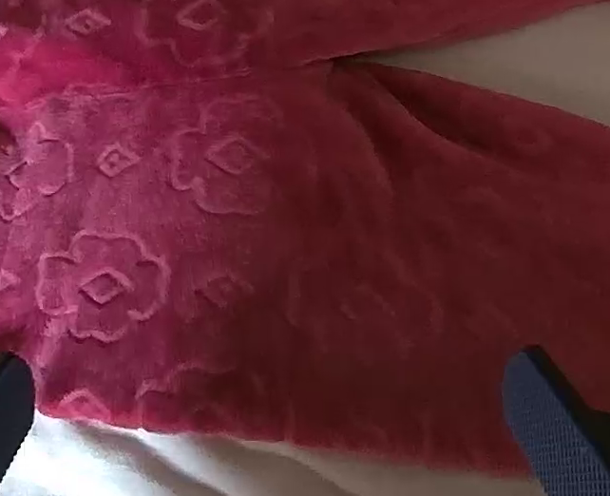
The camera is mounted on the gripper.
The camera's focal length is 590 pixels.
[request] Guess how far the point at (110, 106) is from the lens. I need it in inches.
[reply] 14
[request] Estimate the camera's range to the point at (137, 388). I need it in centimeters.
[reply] 32
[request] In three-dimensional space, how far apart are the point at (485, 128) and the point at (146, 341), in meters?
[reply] 0.24
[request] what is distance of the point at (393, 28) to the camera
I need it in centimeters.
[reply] 35
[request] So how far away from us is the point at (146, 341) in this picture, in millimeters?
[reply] 328
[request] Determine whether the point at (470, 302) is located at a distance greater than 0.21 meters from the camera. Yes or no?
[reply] yes
